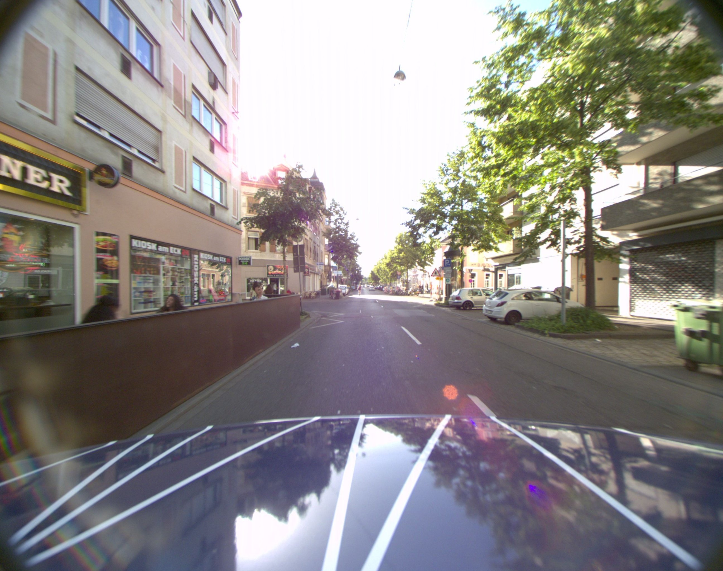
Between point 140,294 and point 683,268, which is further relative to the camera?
point 683,268

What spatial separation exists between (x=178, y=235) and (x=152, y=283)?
2.02m

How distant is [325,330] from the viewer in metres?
9.86

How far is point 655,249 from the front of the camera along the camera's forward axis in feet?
34.3

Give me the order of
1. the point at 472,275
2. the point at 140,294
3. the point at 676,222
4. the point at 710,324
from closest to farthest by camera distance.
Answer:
the point at 710,324 → the point at 140,294 → the point at 676,222 → the point at 472,275

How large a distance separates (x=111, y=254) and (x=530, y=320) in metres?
13.9

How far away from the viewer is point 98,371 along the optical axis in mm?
2356

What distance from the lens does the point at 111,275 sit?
671 centimetres

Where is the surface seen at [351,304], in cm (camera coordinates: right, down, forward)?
(-99, 143, 2212)

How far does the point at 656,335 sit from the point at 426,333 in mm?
7281

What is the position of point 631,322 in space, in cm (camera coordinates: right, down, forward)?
(1218, 156, 1152)

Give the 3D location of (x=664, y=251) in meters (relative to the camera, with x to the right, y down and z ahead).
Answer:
(12.25, -1.50, 10.33)

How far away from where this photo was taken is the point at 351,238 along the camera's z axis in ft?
107

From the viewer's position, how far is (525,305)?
1015cm

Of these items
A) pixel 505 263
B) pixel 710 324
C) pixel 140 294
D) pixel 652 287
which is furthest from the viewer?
pixel 505 263

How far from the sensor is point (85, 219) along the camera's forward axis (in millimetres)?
6153

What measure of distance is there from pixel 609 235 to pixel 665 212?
249cm

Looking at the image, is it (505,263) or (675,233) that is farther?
(505,263)

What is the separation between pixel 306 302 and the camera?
85.8ft

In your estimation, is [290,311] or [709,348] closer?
[709,348]

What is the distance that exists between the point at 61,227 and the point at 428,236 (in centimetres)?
1928

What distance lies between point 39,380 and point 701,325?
8.64m

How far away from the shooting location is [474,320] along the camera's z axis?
41.8 ft
